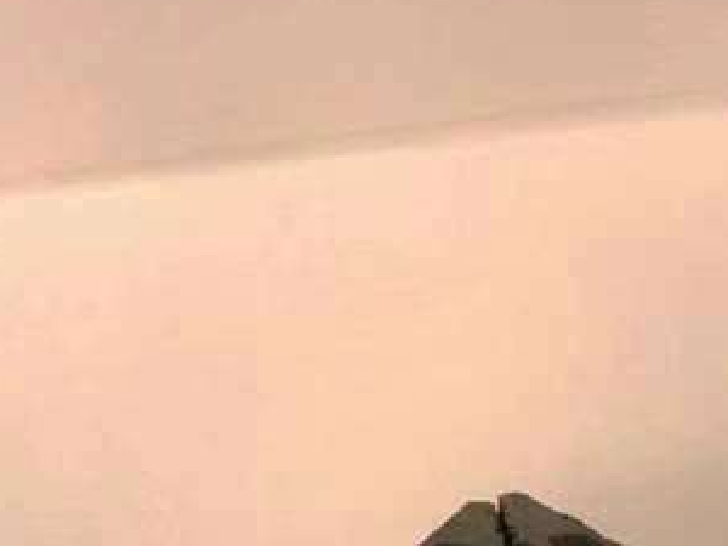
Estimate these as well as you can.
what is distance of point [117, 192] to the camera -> 64.7 centimetres
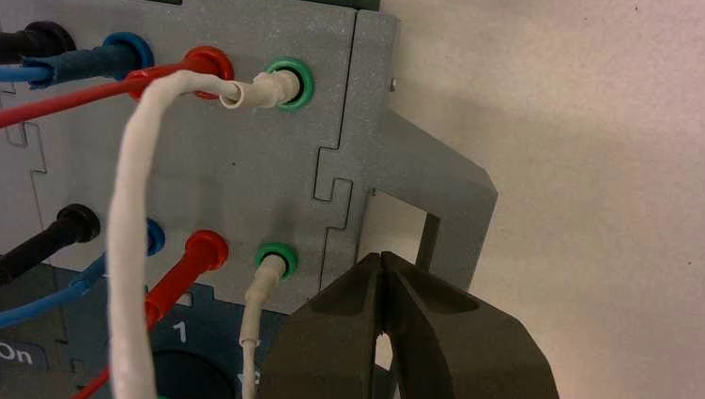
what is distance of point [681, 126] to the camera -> 13.1 centimetres
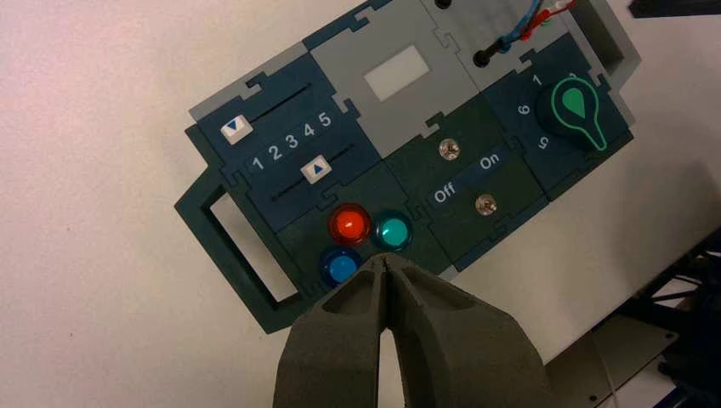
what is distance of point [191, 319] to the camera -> 33.7 centimetres
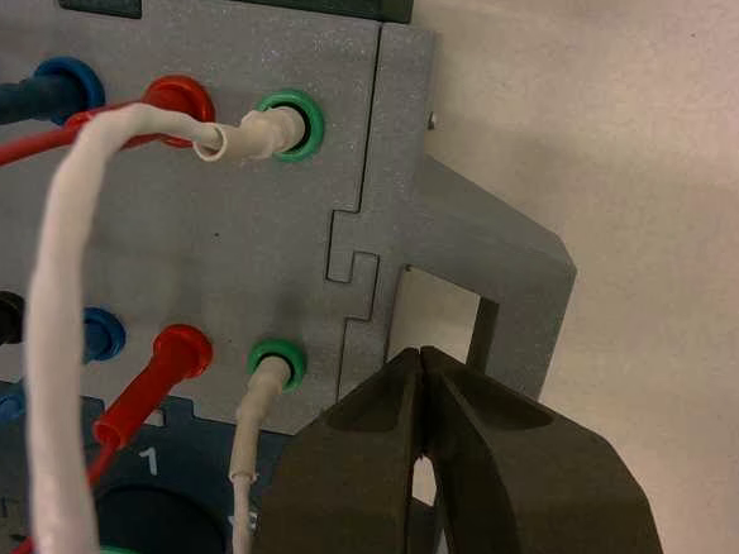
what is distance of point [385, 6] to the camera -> 8.9 centimetres
